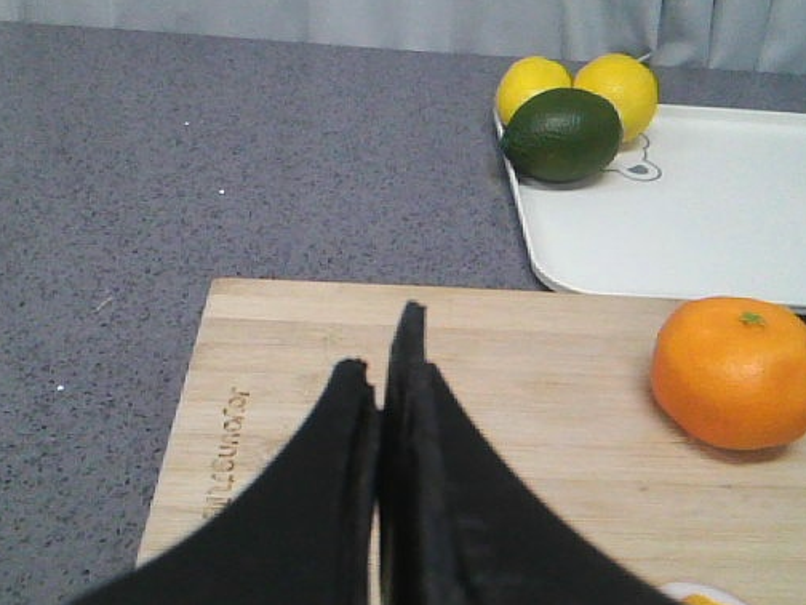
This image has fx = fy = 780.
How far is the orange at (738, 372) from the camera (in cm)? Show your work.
Real size ≈ 6.8 cm
Edges: (726, 446), (751, 299)
Size in pixels = √((751 - 726)² + (446 - 299)²) = 149 px
Depth = focal length × real size / size in pixels = 780 × 6.8 / 149 = 35.6 cm
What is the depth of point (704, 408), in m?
0.34
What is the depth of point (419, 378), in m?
0.11
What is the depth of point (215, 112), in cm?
62.7
